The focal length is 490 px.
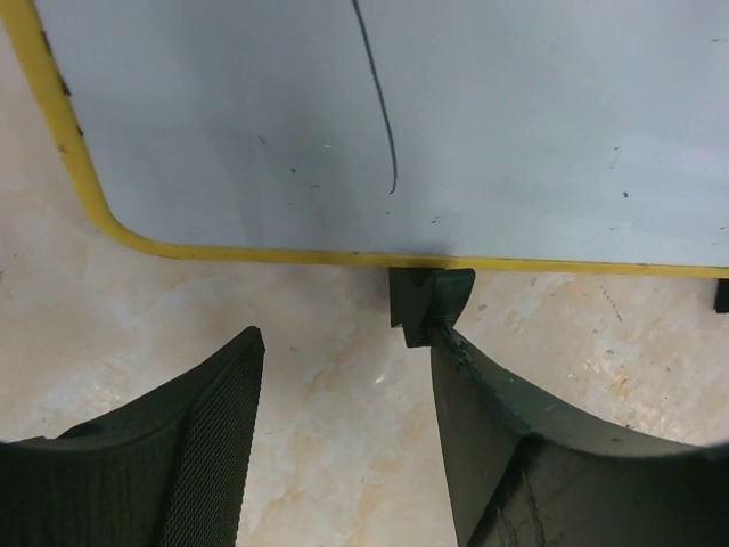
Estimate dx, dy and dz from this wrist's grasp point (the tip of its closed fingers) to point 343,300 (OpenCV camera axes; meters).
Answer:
(-0.002, -0.010, 0.021)

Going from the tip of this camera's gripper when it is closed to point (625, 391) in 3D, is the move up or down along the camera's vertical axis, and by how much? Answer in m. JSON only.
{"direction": "down", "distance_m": 0.029}

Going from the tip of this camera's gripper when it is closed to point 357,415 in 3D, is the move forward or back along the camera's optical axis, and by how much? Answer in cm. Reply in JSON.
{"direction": "forward", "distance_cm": 2.9}

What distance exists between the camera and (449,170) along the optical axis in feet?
0.383

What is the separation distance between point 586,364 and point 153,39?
18.6cm

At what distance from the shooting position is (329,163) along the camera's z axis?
0.365 feet

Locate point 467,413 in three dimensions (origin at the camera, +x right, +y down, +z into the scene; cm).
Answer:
(2.1, 2.8, 10.1)

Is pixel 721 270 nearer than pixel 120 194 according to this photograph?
No

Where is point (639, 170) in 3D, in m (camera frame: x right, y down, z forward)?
(0.068, -0.026, 0.123)

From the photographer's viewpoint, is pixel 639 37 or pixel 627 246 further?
pixel 627 246

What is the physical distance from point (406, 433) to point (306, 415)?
0.127 ft

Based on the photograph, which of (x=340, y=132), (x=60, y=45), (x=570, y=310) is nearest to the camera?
(x=60, y=45)

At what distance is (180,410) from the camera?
0.082m

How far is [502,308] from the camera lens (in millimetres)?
185

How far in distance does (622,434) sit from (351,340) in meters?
0.111

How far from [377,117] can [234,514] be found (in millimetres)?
91

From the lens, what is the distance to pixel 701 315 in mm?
208

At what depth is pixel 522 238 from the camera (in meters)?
0.140

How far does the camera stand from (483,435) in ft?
0.290

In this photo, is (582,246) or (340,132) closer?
(340,132)

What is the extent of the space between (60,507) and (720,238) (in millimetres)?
176

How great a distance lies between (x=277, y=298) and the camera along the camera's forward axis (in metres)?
0.165

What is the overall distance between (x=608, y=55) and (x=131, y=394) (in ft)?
0.529

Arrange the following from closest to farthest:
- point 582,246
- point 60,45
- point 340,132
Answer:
point 60,45, point 340,132, point 582,246

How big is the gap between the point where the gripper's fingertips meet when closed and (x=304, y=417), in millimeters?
43

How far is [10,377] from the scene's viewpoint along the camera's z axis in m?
0.149

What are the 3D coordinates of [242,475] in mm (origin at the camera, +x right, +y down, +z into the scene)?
(-29, 47, 114)
